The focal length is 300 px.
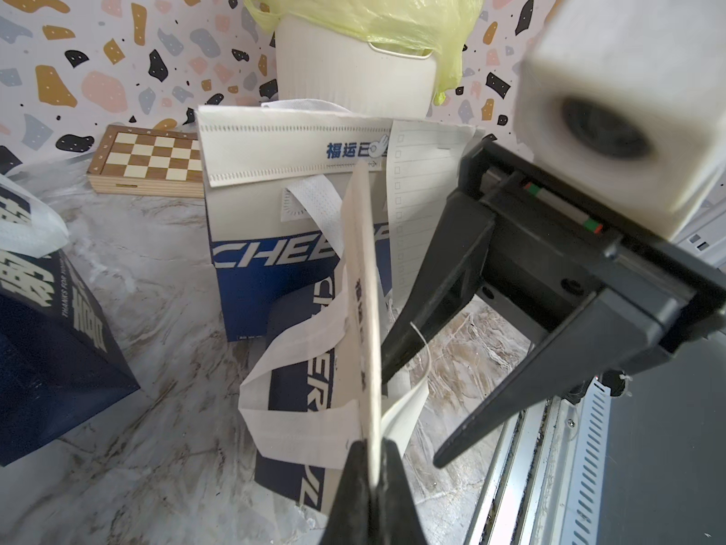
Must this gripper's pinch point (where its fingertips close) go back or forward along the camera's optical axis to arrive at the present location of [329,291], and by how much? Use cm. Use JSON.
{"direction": "forward", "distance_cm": 11.4}

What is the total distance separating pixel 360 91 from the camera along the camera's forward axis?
0.390 metres

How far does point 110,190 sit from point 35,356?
31.0cm

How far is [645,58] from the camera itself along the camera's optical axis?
49 millimetres

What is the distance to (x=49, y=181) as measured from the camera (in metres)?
0.447

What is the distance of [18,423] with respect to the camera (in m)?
0.244

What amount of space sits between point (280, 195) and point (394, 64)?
265mm

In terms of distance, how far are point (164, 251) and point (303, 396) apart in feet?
1.145

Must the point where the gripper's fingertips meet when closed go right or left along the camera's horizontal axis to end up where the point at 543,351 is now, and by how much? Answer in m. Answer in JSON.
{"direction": "right", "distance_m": 0.058}

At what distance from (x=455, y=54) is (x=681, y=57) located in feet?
1.358

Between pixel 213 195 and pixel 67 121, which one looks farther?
pixel 67 121

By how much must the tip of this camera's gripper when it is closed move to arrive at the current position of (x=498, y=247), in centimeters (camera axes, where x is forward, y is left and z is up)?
(3.8, -5.5, 6.4)

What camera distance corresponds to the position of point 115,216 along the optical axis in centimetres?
44.0

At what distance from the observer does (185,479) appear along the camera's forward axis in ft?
0.929

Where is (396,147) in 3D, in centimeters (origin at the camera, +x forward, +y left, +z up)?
(21.2, -2.4, 8.0)

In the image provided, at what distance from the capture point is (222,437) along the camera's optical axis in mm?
308

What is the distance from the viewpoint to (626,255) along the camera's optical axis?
0.104 meters

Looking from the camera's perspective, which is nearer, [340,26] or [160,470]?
[160,470]

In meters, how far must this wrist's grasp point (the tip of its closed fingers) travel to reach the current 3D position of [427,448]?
0.292

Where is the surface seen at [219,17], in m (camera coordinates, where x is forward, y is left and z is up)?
(0.584, 0.259, 0.431)

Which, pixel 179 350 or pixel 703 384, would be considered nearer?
pixel 179 350

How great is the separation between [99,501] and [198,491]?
0.251ft

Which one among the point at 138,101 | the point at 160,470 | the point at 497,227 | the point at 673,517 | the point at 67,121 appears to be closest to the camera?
the point at 497,227

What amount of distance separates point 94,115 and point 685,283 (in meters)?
0.707

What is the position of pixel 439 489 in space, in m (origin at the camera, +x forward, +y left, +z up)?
(0.320, -0.083, -0.220)

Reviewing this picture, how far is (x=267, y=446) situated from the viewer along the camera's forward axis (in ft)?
0.625

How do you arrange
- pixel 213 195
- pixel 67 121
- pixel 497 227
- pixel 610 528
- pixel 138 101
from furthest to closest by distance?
pixel 138 101
pixel 67 121
pixel 610 528
pixel 213 195
pixel 497 227
